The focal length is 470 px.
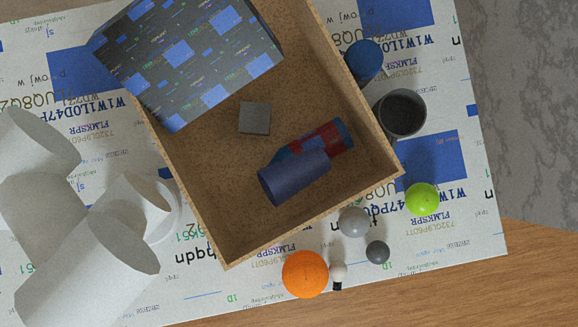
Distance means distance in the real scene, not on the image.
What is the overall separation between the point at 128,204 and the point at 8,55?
424mm

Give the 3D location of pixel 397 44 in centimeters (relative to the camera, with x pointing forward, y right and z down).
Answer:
(85.6, 19.8, -21.9)

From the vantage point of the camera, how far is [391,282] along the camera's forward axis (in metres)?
1.653

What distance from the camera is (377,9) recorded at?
0.856 m

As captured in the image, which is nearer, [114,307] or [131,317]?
[114,307]

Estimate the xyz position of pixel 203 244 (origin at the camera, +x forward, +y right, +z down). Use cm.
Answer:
(84.7, -15.5, 14.7)

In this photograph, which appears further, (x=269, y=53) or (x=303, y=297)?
(x=303, y=297)

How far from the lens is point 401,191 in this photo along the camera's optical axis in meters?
0.851

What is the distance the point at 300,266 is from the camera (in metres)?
0.776

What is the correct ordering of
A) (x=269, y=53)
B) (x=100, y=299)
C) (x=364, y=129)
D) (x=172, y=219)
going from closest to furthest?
(x=100, y=299) < (x=269, y=53) < (x=364, y=129) < (x=172, y=219)

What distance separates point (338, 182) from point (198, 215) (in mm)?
281

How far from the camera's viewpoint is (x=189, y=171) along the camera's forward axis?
2.527 ft

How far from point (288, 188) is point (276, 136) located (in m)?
0.153

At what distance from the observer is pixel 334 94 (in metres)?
0.848

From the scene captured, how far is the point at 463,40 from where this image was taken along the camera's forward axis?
4.205 feet

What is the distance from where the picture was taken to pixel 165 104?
69.2cm

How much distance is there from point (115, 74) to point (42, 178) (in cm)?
21.5

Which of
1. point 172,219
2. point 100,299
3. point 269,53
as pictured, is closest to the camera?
point 100,299

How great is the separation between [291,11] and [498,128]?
2.156 feet

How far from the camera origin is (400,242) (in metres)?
0.849

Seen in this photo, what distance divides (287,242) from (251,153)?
17.5 cm

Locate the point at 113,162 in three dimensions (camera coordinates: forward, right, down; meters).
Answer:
(0.848, -0.318, -0.002)
